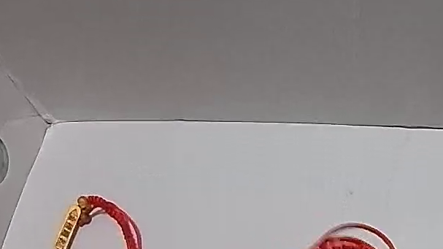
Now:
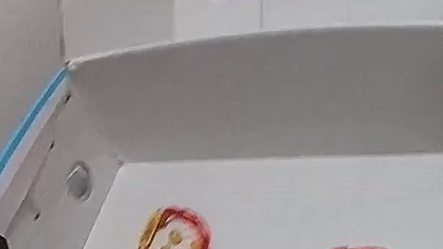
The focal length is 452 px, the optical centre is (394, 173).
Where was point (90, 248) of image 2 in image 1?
out of view
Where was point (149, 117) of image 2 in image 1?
[70, 67]
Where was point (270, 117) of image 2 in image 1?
[234, 67]
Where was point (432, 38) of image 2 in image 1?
out of view
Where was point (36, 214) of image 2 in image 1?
out of view
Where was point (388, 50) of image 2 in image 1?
out of view
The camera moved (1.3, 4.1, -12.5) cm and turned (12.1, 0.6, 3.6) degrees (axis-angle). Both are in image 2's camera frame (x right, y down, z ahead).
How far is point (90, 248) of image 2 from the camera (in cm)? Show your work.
In image 1: out of view, so can't triangulate
Estimated depth ≈ 30.8 cm
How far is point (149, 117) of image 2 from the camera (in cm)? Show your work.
In image 1: (70, 67)
Lens distortion: too large to triangulate
Estimated depth ≈ 33.5 cm
